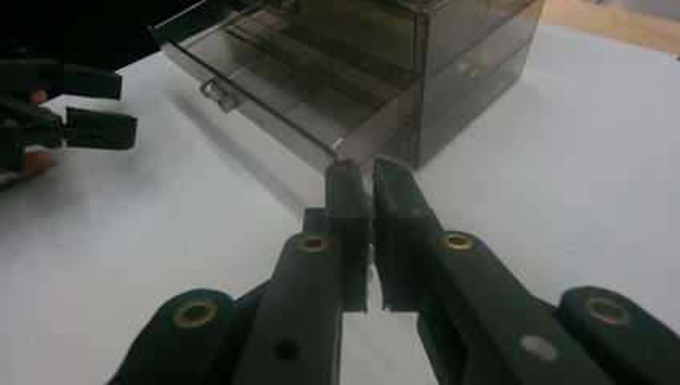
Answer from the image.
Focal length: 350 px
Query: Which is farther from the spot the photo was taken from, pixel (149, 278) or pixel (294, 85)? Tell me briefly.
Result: Pixel (294, 85).
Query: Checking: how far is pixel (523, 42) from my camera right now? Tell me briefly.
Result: 0.254 meters from the camera.
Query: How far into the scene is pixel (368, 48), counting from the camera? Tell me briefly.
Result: About 0.201 meters.
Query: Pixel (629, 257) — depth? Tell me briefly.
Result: Looks like 0.182 meters.
